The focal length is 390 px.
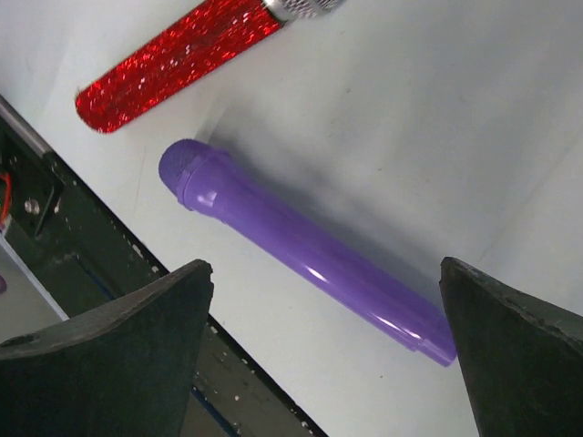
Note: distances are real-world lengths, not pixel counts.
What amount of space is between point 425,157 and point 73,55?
0.335 metres

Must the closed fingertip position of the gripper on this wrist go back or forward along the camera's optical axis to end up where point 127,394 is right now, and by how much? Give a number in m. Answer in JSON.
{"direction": "back", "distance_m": 0.059}

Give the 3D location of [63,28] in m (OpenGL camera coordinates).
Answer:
(-0.209, 0.175, -0.379)

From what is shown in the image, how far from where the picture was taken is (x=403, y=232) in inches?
9.79

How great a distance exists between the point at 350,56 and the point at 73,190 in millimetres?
293

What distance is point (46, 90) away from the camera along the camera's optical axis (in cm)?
40.0

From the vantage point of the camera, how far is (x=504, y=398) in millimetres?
92

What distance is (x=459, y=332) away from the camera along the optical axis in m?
0.123

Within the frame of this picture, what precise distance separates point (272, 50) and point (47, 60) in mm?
248

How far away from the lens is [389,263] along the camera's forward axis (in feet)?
0.837

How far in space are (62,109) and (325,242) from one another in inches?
11.93

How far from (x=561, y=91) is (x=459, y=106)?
0.175ft

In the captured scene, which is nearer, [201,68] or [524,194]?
[524,194]

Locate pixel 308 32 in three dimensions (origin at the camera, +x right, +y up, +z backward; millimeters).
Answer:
(12, 127, -266)

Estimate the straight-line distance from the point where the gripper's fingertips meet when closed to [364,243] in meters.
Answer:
0.119

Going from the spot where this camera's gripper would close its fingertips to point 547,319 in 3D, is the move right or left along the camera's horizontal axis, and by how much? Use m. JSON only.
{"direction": "right", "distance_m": 0.043}

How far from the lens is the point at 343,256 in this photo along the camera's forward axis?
0.244 meters

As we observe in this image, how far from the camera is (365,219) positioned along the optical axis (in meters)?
0.260

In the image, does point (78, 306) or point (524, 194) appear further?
point (78, 306)

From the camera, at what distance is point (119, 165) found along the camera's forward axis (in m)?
0.363

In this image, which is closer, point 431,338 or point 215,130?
point 431,338

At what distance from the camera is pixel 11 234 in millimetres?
442

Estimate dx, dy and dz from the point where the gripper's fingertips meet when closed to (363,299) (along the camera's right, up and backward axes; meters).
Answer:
(0.031, -0.032, -0.086)

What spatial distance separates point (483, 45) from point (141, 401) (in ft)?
0.779

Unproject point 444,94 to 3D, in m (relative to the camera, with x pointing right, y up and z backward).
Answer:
(0.093, 0.075, -0.229)

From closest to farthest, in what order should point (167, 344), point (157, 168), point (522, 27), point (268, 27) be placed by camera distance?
point (167, 344) < point (522, 27) < point (268, 27) < point (157, 168)

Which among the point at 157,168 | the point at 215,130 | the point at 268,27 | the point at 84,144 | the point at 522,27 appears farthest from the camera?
the point at 84,144
